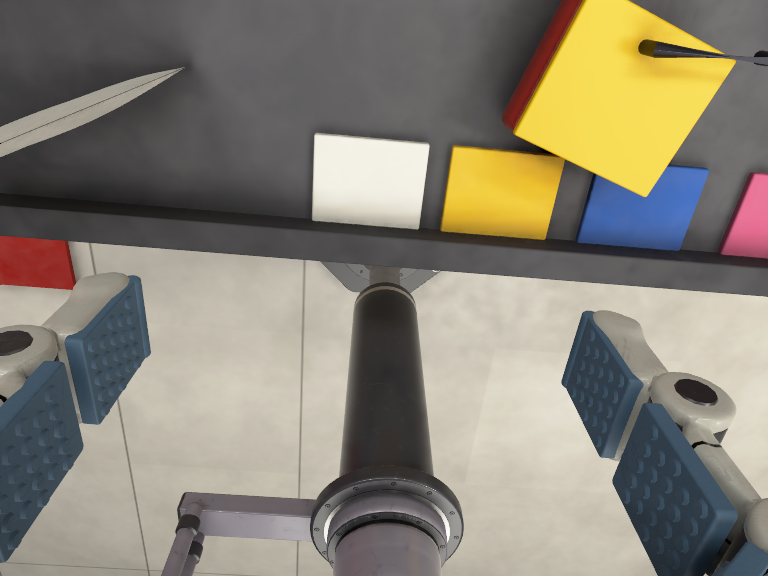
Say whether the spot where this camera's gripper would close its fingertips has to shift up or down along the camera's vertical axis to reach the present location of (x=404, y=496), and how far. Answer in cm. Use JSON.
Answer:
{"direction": "down", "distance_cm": 20.7}

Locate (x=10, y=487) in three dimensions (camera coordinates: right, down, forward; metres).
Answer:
(-0.060, 0.032, 0.089)

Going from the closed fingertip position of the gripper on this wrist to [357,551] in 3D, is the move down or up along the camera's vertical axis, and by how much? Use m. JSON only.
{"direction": "down", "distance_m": 0.245}

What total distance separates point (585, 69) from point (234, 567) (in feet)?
7.068

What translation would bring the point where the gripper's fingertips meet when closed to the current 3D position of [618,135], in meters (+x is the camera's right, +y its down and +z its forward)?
(0.181, -0.124, 0.274)

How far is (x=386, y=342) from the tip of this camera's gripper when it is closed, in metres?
0.697

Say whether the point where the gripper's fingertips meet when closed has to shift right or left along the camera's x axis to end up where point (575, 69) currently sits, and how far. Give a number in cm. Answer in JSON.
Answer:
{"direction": "right", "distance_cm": 14.2}

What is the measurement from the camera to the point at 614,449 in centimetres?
12.1

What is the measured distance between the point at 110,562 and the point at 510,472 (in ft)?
4.894

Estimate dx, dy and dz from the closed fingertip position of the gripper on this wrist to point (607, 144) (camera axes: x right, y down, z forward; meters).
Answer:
(0.174, -0.118, 0.277)

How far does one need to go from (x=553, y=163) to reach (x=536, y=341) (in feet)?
3.781

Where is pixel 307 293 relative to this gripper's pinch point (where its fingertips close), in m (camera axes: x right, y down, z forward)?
(-0.201, 0.004, 1.355)

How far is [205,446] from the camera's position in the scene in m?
1.760

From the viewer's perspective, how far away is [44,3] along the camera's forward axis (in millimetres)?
432

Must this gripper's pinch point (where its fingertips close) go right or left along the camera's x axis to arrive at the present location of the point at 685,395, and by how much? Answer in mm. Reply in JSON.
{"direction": "right", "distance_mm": 63}

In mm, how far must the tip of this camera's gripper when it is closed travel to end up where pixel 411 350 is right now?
709

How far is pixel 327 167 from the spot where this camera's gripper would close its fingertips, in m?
0.369

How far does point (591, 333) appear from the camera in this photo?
0.129 meters

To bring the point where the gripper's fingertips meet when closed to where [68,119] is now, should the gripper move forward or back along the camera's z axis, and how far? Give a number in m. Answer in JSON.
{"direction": "forward", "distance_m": 0.213}

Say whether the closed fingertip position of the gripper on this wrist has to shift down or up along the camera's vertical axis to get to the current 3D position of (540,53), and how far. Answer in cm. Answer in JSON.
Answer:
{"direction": "up", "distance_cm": 19.2}
